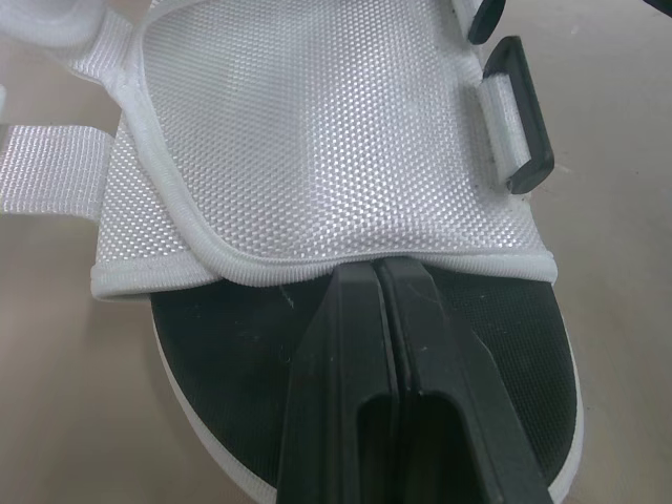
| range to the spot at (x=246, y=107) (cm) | 11.4 |
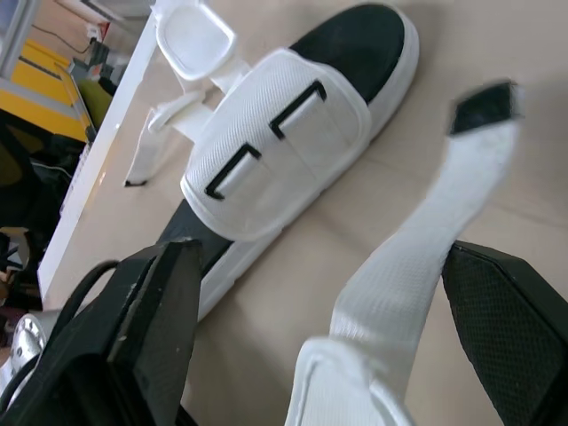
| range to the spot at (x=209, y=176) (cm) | 16.1 |
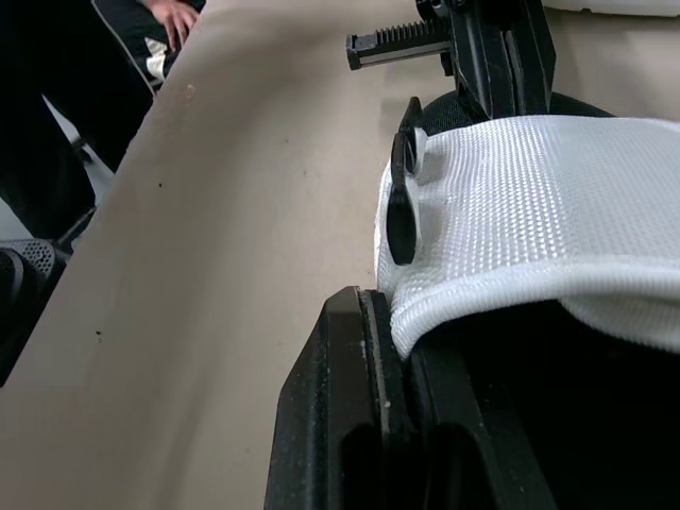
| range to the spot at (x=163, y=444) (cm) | 9.7 |
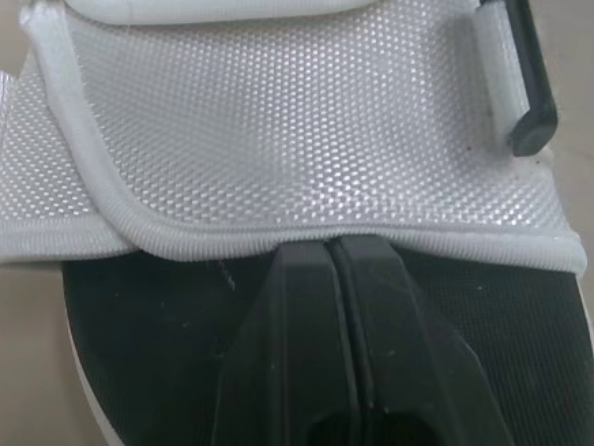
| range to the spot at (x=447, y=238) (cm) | 9.3 |
